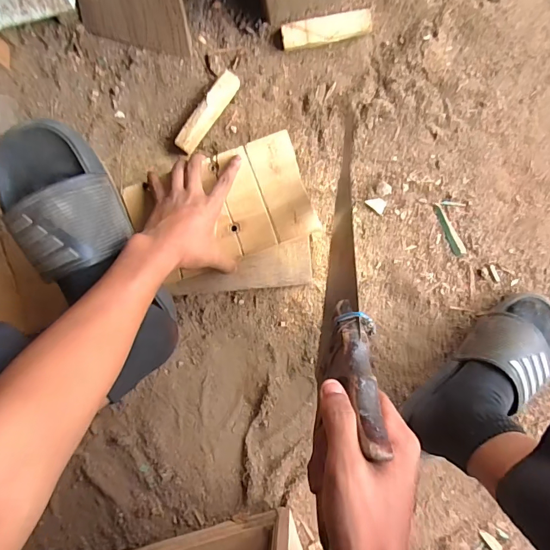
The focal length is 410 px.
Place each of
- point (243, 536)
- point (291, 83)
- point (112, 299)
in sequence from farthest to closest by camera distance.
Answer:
point (291, 83)
point (243, 536)
point (112, 299)

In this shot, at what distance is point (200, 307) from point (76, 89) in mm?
388

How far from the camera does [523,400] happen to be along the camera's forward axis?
48.9 centimetres

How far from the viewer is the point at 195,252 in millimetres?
432

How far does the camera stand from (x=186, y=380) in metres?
0.60

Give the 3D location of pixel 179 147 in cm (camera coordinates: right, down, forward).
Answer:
(-13.9, -18.5, 59.6)

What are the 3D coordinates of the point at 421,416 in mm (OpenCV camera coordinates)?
(185, 179, 520)

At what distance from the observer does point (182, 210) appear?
0.43 metres

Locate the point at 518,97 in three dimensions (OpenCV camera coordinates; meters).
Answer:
(0.346, -0.252, 0.584)

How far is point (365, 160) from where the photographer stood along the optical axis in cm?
59.5

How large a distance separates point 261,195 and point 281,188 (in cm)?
2.5

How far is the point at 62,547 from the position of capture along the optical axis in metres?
0.59

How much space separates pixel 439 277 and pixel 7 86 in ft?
2.31

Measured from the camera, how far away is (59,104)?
2.082ft

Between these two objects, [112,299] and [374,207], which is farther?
[374,207]

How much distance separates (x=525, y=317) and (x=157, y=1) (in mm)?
639

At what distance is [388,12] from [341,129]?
0.18 meters

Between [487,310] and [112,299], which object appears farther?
[487,310]

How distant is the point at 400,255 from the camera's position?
57.7cm

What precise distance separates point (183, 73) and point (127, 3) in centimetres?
11.2

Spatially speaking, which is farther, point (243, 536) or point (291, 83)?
point (291, 83)

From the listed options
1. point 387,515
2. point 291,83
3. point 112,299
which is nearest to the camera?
point 387,515

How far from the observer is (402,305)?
1.890 ft
